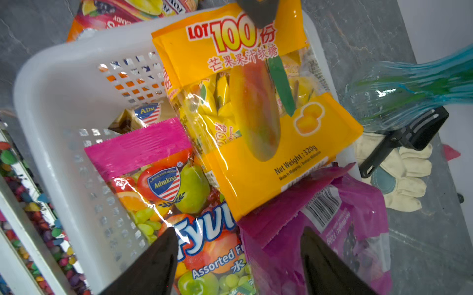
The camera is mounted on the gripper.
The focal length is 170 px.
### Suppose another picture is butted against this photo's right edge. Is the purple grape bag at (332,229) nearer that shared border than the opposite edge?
Yes.

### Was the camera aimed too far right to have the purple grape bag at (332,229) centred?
No.

